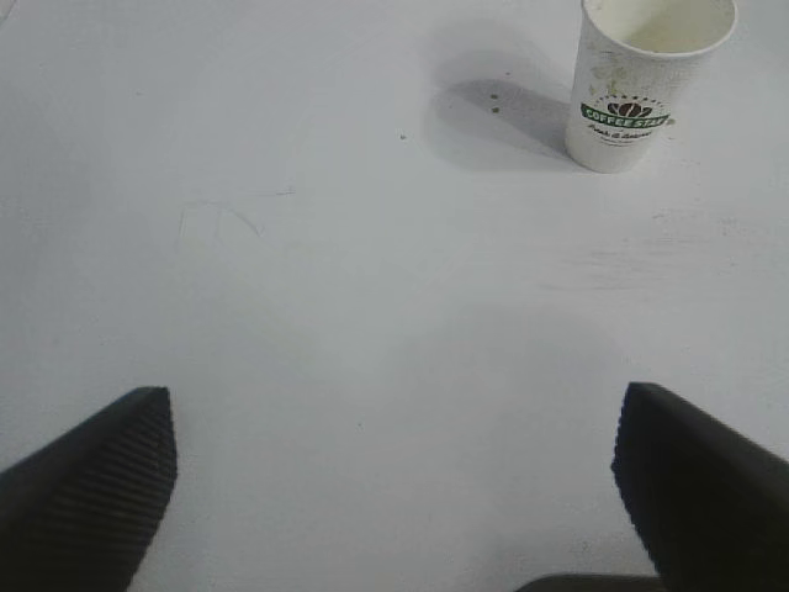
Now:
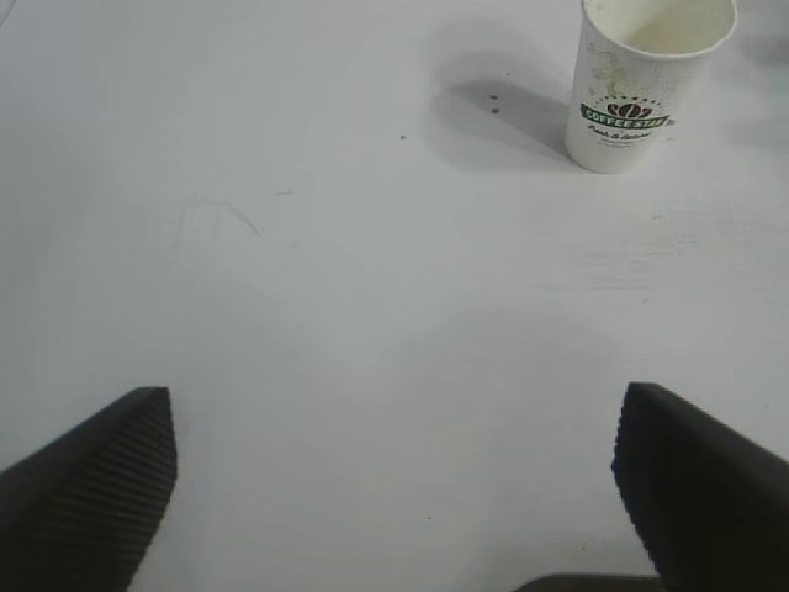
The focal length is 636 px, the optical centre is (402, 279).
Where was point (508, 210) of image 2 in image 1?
[508, 209]
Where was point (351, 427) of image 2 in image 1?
[351, 427]
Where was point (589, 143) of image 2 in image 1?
[590, 142]
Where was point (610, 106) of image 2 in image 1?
[611, 105]
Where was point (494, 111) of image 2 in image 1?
[495, 110]
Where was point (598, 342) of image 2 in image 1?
[598, 342]
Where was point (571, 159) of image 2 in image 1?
[571, 158]
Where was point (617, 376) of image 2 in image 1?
[616, 377]
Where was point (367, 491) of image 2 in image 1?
[367, 491]
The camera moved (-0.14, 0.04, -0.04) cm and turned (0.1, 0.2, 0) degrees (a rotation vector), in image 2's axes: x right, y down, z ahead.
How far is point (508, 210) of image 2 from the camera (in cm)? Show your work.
In image 1: (508, 209)
Lens distortion: small
With the camera's turn undone = (508, 209) rotated by (-0.1, -0.2, 0) degrees = (506, 210)
Parallax in x = 506 - 508 = -2 px, too small to triangulate
Depth ≈ 45.0 cm
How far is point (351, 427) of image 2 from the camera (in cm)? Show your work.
In image 1: (351, 427)
Lens distortion: small
With the camera's turn undone = (351, 427) rotated by (-0.1, -0.2, 0) degrees = (349, 428)
Parallax in x = 349 - 351 = -2 px, too small to triangulate
Depth ≈ 37.5 cm
